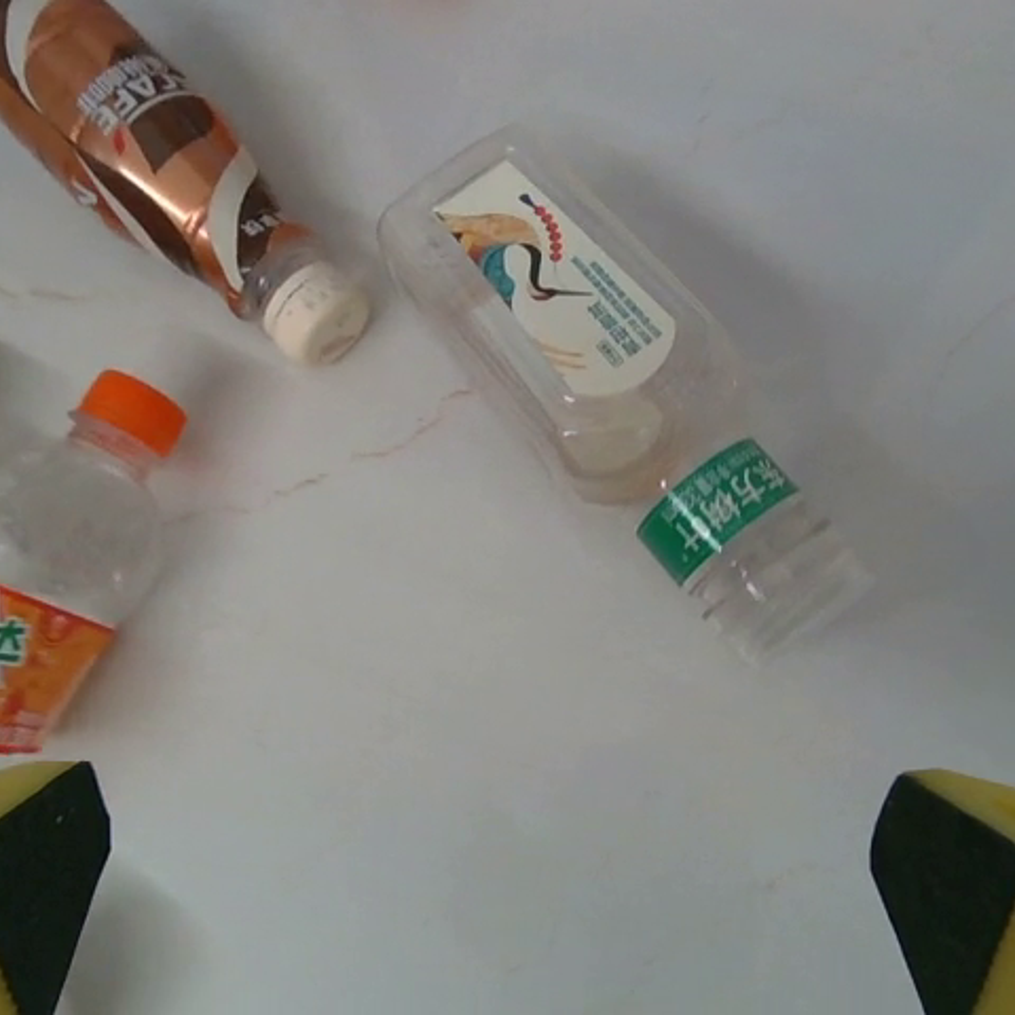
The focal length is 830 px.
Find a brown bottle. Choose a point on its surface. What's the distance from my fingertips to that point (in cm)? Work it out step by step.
Where the fingertips would meet: at (489, 804), depth ≈ 9.4 cm
Brown bottle: at (85, 94), depth ≈ 26.7 cm
Forward = object depth - fingertip depth = 26.7 - 9.4 = 17.3 cm
Right of the fingertips ≈ -12.8 cm
Down from the fingertips ≈ -16.8 cm
Straight-line distance = sqrt(forward^2 + right^2 + down^2) = sqrt(17.3^2 + (-12.8)^2 + (-16.8)^2) = 27.3 cm
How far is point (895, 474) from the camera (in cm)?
24.7
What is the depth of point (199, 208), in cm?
26.5
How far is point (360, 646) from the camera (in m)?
0.255
